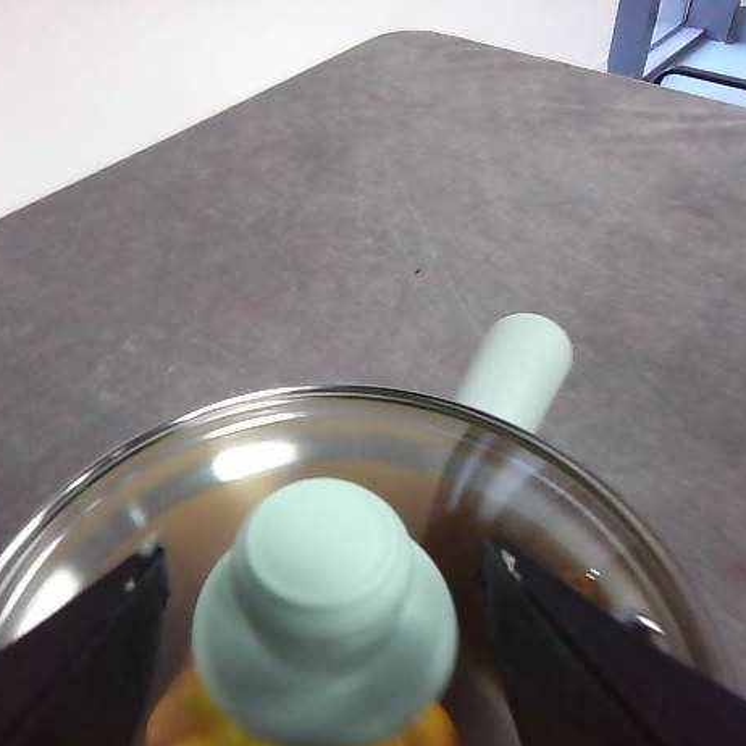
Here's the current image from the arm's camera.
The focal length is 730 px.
[request] Robot: what's my move to the pumpkin at (x=192, y=738) in my own frame, on all axes?
[reply] left 0.029 meters / down 0.055 meters / forward 0.017 meters
